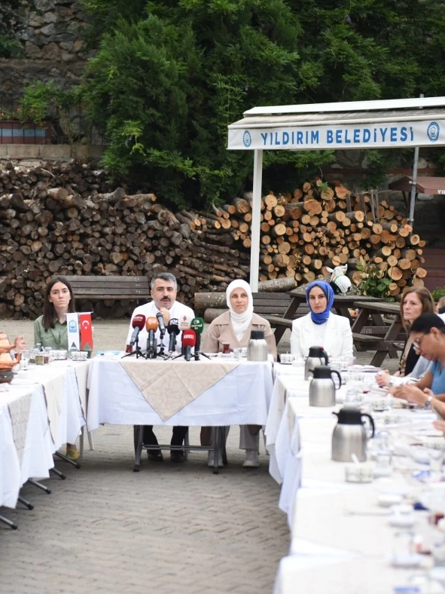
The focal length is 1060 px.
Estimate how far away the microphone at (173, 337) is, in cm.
811.7
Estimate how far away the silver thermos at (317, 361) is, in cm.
716.8
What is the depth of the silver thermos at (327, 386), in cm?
600.0
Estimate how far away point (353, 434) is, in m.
4.457
